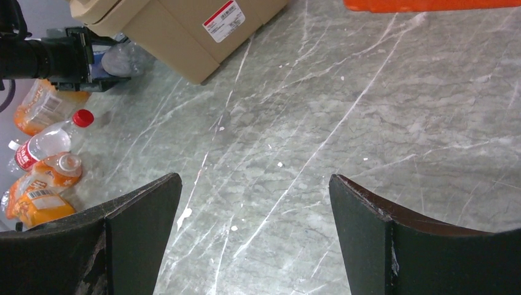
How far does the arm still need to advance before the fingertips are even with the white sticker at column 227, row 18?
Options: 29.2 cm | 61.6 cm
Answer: 29.2 cm
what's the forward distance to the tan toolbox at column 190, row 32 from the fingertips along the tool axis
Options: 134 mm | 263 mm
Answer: 263 mm
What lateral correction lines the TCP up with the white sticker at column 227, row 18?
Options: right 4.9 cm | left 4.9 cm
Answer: left 4.9 cm
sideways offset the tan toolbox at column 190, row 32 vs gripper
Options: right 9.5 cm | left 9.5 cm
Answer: left 9.5 cm
